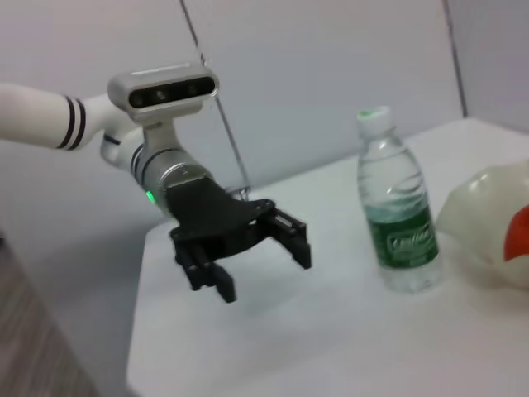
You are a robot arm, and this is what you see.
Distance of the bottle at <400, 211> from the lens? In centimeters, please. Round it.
About 45 centimeters.
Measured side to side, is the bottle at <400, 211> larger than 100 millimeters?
no
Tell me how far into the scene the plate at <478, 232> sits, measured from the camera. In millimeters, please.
Depth: 499 millimeters.
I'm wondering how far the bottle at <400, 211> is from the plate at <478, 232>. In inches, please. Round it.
That's roughly 4 inches.
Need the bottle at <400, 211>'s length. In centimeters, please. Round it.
around 18 centimeters
